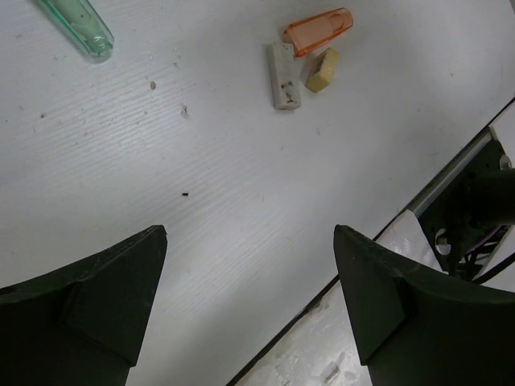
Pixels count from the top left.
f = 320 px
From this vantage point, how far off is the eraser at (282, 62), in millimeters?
About 259 mm.
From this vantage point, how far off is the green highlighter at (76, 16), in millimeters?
About 191 mm.
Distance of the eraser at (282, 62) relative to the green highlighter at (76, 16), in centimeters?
About 14.8 cm.
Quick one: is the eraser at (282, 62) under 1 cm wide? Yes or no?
No.
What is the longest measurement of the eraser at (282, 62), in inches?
About 2.2 in.
